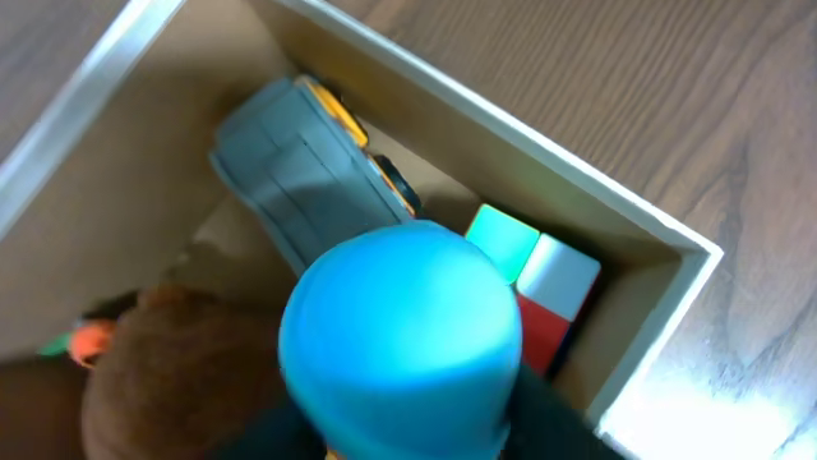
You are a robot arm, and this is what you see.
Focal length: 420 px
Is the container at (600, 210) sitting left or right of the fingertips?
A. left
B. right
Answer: B
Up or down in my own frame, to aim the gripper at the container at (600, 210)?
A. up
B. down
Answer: A
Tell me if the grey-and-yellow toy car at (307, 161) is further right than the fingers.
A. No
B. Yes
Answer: A
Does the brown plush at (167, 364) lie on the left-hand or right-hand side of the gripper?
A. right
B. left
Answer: B
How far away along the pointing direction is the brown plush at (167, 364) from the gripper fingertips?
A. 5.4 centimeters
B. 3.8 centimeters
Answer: B
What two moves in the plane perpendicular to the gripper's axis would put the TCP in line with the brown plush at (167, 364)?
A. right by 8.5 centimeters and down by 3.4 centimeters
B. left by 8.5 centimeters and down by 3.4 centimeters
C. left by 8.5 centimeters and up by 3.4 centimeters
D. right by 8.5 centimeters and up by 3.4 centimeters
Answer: B
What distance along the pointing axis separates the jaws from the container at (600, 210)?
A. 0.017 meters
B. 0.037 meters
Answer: B
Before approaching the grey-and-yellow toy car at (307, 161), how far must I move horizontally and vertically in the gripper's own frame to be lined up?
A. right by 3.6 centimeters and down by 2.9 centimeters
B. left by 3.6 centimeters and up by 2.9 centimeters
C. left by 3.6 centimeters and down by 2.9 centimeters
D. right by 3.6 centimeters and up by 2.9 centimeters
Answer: B
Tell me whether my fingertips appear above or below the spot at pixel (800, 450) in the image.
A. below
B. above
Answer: B
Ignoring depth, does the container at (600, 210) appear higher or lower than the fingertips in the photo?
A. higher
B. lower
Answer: A
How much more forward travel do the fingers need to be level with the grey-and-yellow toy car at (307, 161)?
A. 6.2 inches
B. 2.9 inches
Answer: B
